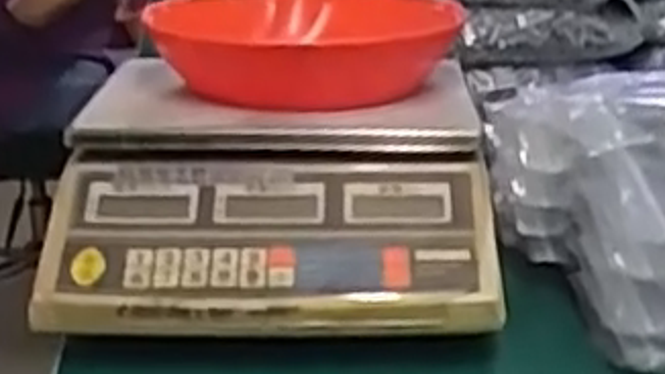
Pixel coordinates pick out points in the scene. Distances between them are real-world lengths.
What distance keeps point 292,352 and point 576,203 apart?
0.671 feet

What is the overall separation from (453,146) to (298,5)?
218 mm

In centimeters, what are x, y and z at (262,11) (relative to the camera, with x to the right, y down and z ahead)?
(-5.0, -12.5, 90.0)

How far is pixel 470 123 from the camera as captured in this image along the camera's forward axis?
30.45 inches

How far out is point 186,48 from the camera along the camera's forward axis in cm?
74.4

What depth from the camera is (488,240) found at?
70.5 cm

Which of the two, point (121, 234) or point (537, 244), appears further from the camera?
point (537, 244)

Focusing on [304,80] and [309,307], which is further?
[304,80]

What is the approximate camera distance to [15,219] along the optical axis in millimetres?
2293

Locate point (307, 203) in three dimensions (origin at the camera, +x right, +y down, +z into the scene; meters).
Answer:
(-0.015, 0.009, 0.721)

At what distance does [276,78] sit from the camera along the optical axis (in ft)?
2.448

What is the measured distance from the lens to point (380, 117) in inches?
29.53

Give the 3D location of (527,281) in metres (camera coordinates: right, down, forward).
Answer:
(0.122, 0.059, 0.782)

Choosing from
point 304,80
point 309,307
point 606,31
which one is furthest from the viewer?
point 606,31

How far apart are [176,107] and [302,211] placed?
0.367 ft

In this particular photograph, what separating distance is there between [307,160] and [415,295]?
10.7cm

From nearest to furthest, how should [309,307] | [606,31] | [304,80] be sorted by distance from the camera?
[309,307] < [304,80] < [606,31]

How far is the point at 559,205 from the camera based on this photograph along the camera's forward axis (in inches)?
30.20

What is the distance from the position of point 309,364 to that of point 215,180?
0.396 feet

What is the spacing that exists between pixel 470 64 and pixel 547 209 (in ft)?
0.942

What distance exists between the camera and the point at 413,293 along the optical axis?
2.226 ft

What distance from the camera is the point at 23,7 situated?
78.88 inches

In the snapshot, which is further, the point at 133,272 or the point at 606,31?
the point at 606,31
